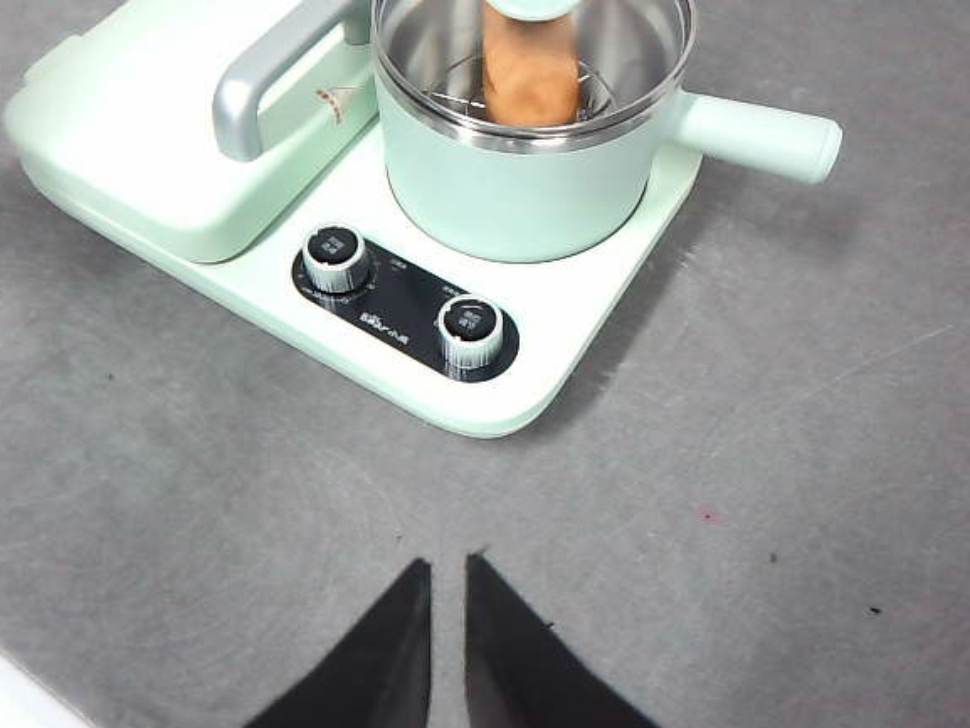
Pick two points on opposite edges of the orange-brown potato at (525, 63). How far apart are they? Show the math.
True size: about 4.6 cm
Opposite edges: (485, 63), (577, 63)
Size in the image = 577 - 485 = 92 px
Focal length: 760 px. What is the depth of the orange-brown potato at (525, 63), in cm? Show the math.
Depth = focal length * true size / size in the image = 760 * 4.6 / 92 = 38.0 cm
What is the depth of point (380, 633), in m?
0.095
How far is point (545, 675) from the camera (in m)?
0.084
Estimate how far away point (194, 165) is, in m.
0.403
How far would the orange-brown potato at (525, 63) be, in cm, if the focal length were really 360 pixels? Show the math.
Depth = focal length * true size / size in the image = 360 * 4.6 / 92 = 18.0 cm
